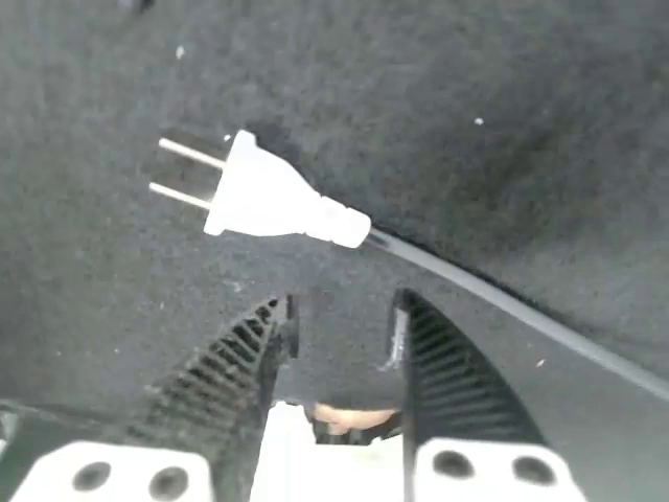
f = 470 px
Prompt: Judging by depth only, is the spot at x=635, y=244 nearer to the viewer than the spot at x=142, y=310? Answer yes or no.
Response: yes

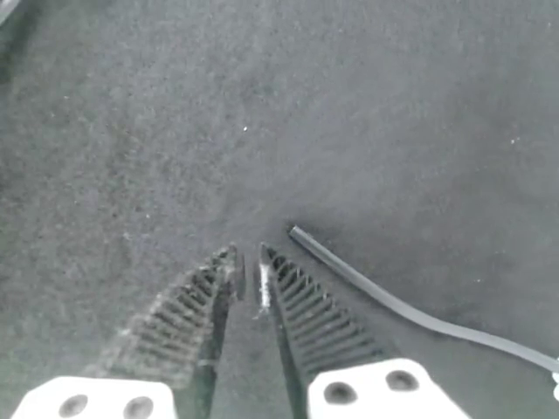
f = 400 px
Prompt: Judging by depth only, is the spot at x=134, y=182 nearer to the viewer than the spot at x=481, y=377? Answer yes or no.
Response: yes

